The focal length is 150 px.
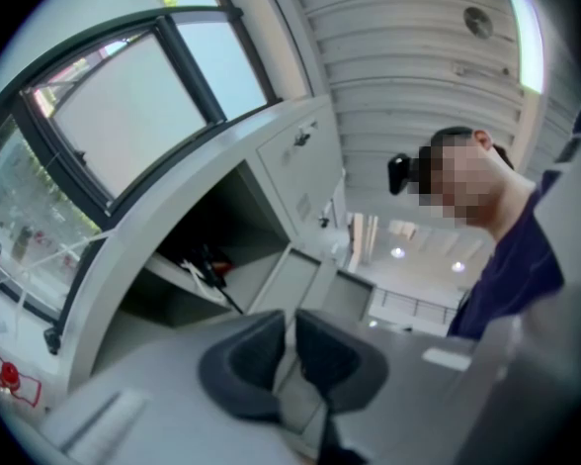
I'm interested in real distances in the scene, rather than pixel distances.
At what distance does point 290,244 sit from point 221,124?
888 millimetres

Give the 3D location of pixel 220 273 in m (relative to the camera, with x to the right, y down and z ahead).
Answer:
(-0.189, 0.111, 0.373)

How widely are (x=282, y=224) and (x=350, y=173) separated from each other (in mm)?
1599

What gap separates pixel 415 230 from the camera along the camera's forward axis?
10.764ft

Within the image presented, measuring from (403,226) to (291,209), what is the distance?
4.256m

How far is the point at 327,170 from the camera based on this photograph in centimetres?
50.1

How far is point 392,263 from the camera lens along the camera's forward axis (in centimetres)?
416.8

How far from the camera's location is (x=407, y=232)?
3483mm

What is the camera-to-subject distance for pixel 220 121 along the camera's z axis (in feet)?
2.398

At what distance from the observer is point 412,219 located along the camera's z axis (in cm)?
143.4

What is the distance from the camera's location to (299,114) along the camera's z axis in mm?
318

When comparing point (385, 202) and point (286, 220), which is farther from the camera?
point (385, 202)

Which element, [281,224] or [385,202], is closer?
[281,224]

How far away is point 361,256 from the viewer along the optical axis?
15.705ft

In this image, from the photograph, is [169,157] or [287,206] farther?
[169,157]

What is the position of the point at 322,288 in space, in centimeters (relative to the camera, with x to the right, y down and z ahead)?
(8.6, 14.9, 37.8)

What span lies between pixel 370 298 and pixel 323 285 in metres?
0.143

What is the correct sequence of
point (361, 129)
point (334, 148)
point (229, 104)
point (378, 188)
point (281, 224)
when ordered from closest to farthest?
point (281, 224)
point (334, 148)
point (229, 104)
point (361, 129)
point (378, 188)

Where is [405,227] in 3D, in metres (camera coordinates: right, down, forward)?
(3.039, -0.163, 3.393)

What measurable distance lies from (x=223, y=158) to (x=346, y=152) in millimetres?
1601

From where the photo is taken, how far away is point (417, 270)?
3.664 m

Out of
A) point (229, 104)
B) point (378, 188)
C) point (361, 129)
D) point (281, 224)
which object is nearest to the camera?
point (281, 224)

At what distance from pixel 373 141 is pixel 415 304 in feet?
16.021
